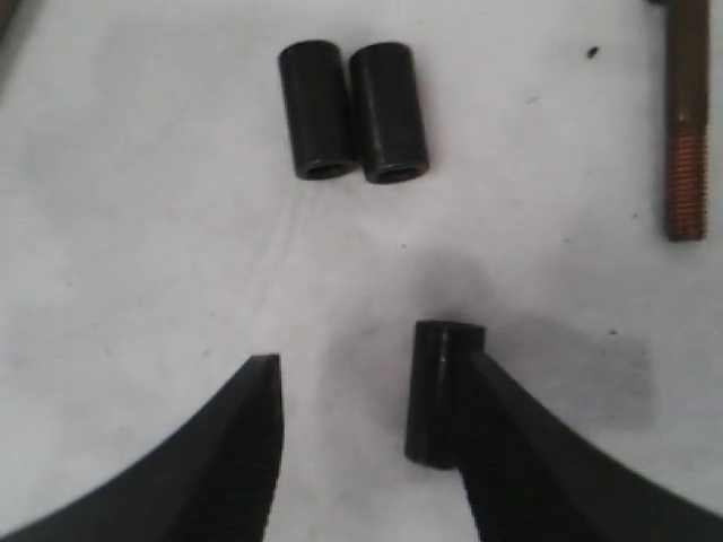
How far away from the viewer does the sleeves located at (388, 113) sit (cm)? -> around 14.2 cm
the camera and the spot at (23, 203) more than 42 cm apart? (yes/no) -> no
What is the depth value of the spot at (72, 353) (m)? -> around 0.164 m
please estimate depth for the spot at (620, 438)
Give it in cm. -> around 13.8 cm
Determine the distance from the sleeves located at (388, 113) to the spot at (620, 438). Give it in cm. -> around 9.9 cm
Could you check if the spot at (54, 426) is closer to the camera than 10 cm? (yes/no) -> no
